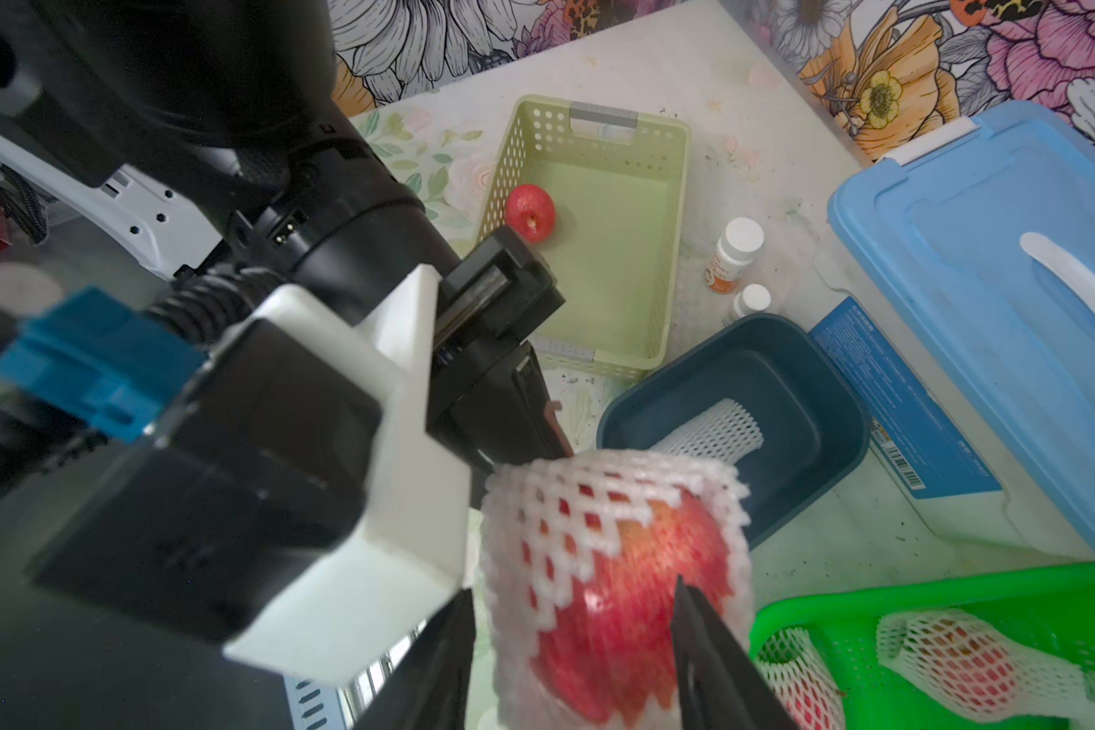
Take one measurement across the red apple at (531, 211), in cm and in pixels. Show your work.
Real size: about 6.1 cm
Endpoints: (510, 194), (553, 229)
Size in the image = sqrt((553 - 510)^2 + (229 - 194)^2) = 55 px
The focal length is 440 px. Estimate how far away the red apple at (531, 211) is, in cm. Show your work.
Distance = focal length * real size / size in the image = 440 * 6.1 / 55 = 48.8 cm
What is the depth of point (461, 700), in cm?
8.3
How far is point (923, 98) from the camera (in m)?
0.55
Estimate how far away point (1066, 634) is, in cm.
39.6
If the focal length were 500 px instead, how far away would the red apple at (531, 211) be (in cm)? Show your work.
Distance = focal length * real size / size in the image = 500 * 6.1 / 55 = 55.5 cm
